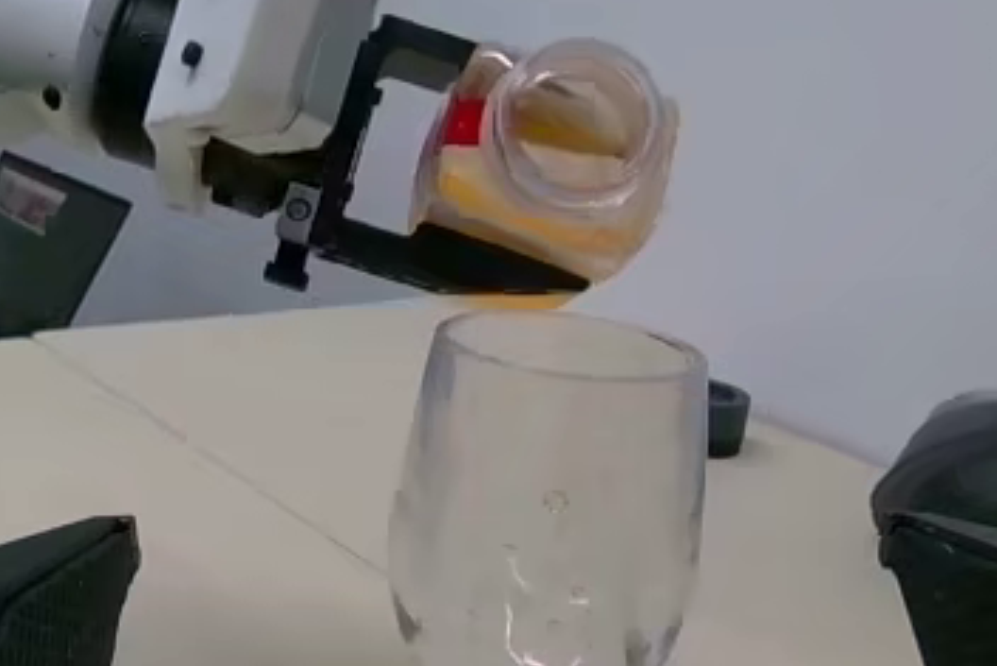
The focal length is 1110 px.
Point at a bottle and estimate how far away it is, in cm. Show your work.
Position in the image: (548, 145)
Opposite edges: (441, 112), (668, 184)
Span in pixels = √((668 - 441)² + (184 - 112)²) = 238 px
Physical span ≈ 5.7 cm
Distance from the camera = focal length × physical span / span in pixels = 1110 × 5.7 / 238 = 26.6 cm
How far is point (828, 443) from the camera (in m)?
0.724
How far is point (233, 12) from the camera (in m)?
0.231
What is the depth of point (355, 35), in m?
0.242
